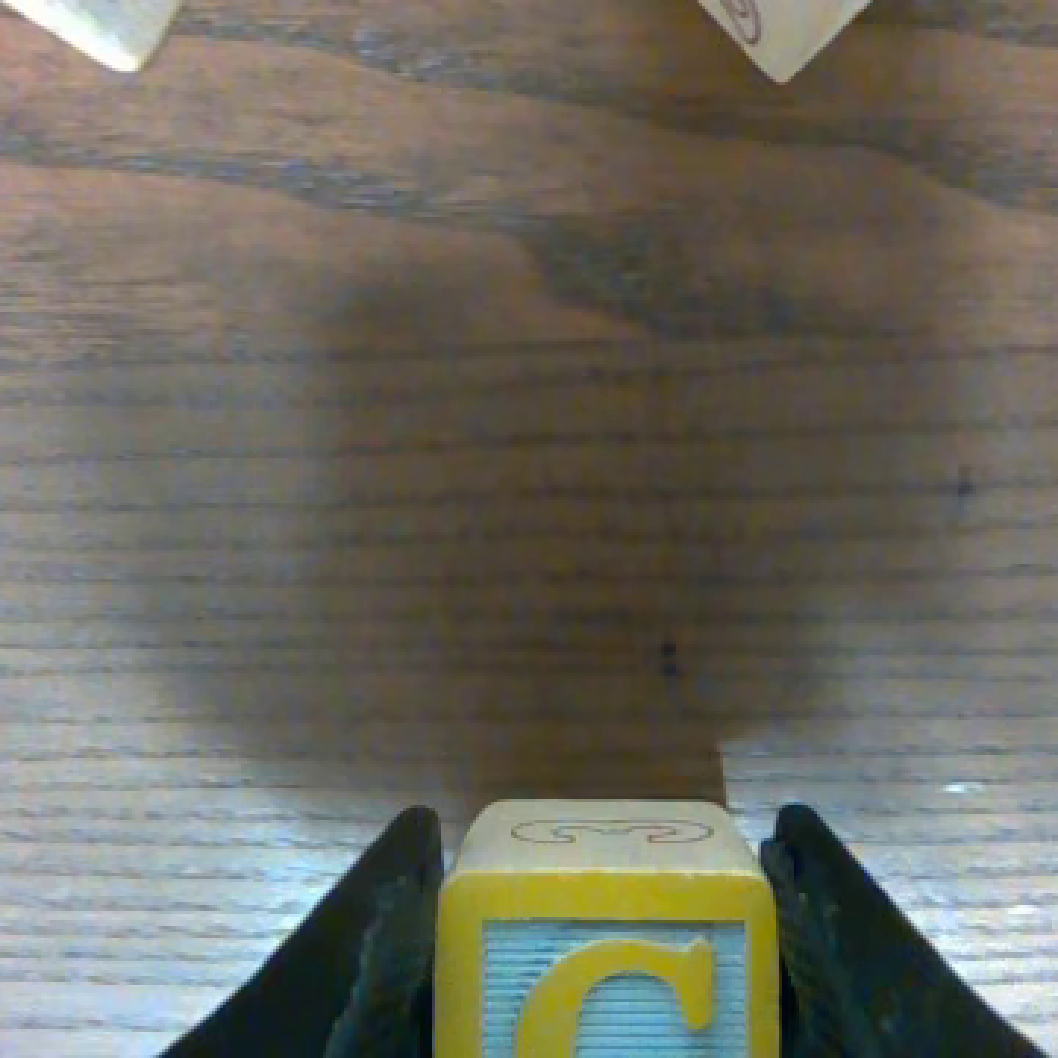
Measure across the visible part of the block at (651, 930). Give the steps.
Physical size ~ 2.6 cm
Edge pixels: (439, 930), (774, 930)
Apparent size = 774 - 439 = 335 px
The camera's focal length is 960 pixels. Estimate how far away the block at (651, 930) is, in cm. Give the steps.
Distance = focal length * physical size / apparent size = 960 * 2.6 / 335 = 7.5 cm
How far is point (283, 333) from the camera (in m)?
0.104
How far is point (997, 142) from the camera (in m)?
0.103
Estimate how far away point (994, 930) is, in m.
0.115
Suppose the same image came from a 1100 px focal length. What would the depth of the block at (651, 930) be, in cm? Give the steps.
Distance = focal length * physical size / apparent size = 1100 * 2.6 / 335 = 8.5 cm
